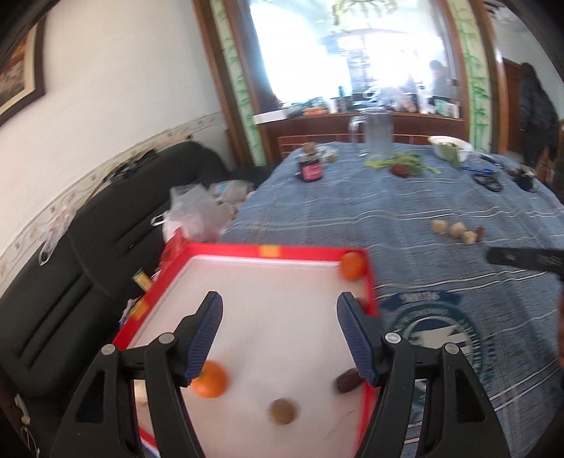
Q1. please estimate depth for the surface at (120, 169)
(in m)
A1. 0.905 metres.

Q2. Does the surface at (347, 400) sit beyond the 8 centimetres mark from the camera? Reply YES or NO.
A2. YES.

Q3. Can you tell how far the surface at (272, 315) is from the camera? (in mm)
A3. 222 millimetres.

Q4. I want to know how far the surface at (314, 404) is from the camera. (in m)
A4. 0.137 metres.

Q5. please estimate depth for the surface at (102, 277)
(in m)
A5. 0.677 metres.

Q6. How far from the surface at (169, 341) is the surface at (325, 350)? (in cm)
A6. 15.4 centimetres.

